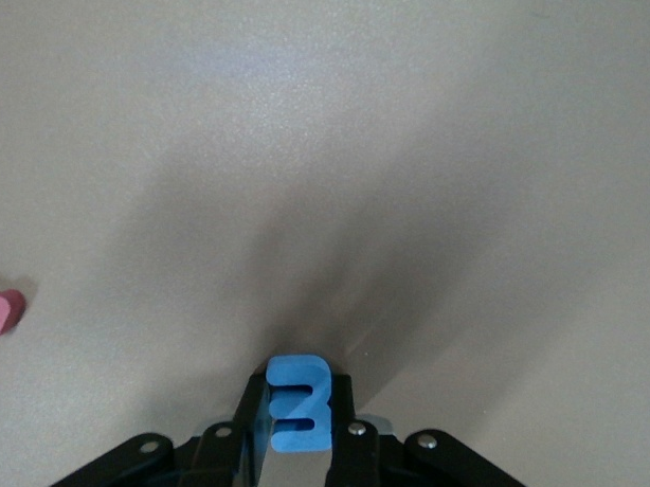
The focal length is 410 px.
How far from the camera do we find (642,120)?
0.469ft

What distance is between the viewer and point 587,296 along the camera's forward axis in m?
0.155

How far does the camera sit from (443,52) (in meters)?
0.137

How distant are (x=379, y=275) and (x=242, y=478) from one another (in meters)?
0.078

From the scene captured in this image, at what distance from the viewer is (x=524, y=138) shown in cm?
14.3

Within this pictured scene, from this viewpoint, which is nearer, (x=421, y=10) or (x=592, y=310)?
(x=421, y=10)

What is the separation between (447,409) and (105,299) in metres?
0.136

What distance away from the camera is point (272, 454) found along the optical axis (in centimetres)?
16.2

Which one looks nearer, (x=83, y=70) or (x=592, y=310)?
(x=83, y=70)

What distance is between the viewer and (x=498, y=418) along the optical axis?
0.163 meters

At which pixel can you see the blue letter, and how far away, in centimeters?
[299,404], 15.1 centimeters

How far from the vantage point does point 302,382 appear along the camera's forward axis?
150 millimetres

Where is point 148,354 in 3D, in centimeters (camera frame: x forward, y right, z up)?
(15.1, -6.5, -4.1)

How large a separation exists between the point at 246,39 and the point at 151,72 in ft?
0.107

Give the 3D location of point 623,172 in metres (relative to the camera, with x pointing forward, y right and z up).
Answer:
(0.146, 0.108, 0.026)

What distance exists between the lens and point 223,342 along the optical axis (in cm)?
15.2

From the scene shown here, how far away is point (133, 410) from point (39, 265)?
0.063 meters
